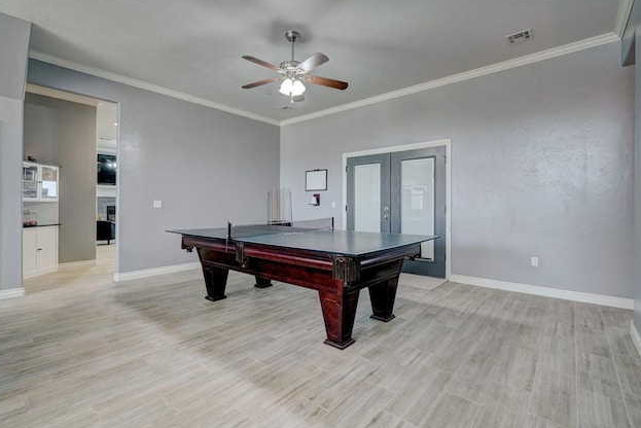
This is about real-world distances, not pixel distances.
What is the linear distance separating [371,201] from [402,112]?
160 cm

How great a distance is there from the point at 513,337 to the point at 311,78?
3.12 meters

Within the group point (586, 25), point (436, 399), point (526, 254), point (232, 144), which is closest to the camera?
point (436, 399)

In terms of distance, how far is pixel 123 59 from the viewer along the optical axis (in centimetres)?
407

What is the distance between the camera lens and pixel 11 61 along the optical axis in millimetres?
3365

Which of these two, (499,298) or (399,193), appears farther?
(399,193)

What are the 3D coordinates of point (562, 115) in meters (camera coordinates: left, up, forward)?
(-2.95, 1.20, 3.74)

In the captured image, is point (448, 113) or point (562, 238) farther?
point (448, 113)

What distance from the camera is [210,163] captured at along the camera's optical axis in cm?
580

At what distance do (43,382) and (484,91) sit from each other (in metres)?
5.50

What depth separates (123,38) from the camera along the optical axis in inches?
141

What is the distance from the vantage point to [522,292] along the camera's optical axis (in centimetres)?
400

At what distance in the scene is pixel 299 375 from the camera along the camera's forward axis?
2057 millimetres

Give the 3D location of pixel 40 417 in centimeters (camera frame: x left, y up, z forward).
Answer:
(149, -109, 164)

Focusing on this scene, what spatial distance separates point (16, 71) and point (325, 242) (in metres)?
3.98

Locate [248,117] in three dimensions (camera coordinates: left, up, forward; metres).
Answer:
(1.50, 2.01, 6.41)

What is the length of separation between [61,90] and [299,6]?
3.58 meters

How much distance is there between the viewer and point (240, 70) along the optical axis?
440cm

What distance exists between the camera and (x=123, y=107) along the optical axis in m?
4.70

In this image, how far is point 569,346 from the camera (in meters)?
2.48

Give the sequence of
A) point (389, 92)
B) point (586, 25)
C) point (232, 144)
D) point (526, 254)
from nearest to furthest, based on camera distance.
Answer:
point (586, 25) < point (526, 254) < point (389, 92) < point (232, 144)

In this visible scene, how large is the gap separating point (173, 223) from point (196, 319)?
2.73 m

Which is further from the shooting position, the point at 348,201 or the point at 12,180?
the point at 348,201
